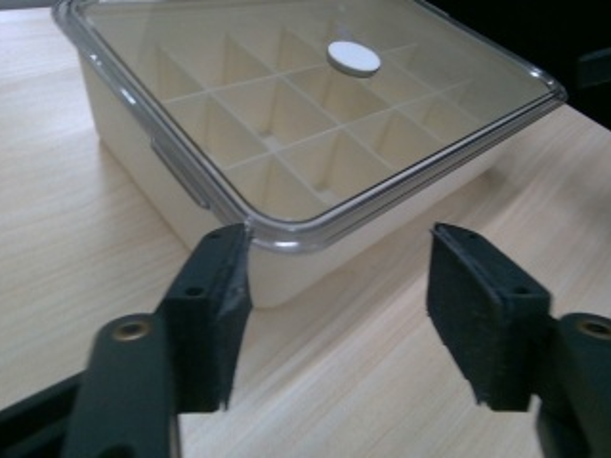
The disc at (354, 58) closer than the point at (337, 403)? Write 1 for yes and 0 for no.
0
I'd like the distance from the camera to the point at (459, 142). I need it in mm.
~228 mm
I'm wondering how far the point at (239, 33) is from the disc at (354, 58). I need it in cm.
~10.6 cm
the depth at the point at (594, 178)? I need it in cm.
~40.8 cm
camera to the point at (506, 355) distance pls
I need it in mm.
~72 mm
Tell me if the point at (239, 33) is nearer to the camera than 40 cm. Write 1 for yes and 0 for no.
1
